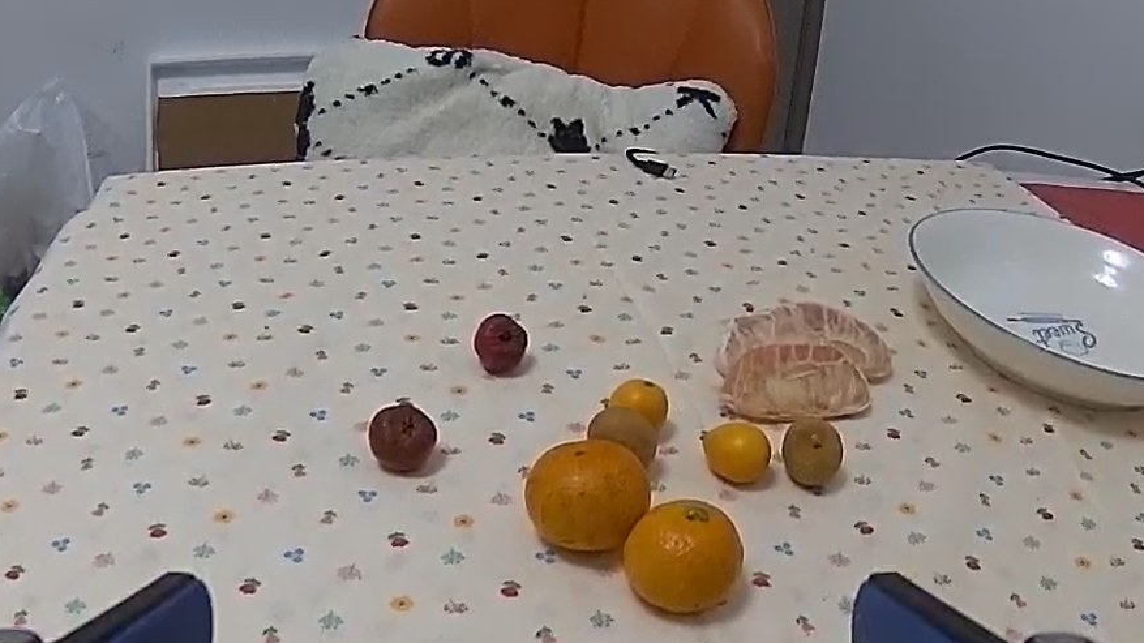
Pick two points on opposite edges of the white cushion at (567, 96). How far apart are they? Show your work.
Physical size ~ 47.1 cm
Edge pixels: (303, 100), (730, 94)
Apparent size = sqrt((730 - 303)**2 + (100 - 94)**2) = 427 px
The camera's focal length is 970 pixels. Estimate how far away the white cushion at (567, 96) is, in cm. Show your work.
Distance from the camera = focal length * physical size / apparent size = 970 * 47.1 / 427 = 107.0 cm
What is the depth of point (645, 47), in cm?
110.3
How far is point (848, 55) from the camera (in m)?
1.88
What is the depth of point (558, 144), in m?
1.04
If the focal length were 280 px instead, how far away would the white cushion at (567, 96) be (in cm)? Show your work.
Distance from the camera = focal length * physical size / apparent size = 280 * 47.1 / 427 = 30.9 cm
